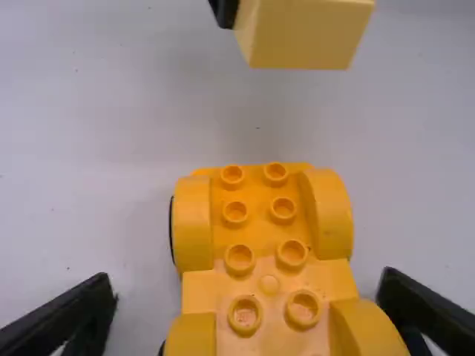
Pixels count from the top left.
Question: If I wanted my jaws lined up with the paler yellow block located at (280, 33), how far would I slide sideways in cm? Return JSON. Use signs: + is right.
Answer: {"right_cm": 0.9}

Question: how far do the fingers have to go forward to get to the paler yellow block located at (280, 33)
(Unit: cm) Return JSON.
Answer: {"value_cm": 1.6}

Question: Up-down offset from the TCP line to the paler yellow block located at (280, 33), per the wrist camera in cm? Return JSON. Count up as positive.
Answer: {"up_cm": 7.4}

